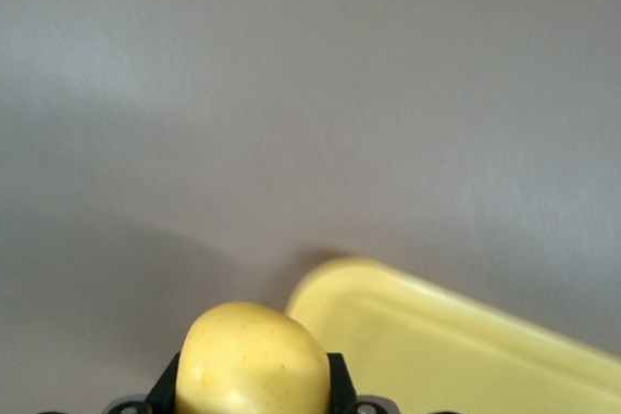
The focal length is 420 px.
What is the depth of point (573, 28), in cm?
22.7
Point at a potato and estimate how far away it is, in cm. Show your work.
Pixel: (252, 409)
Opposite edges: (176, 394), (328, 405)
Span in the image = √((328 − 176)² + (405 − 394)²) = 152 px
Real span ≈ 4.7 cm
Depth = focal length × real span / span in the image = 420 × 4.7 / 152 = 13.0 cm
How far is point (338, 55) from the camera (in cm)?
23.5
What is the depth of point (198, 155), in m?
0.248
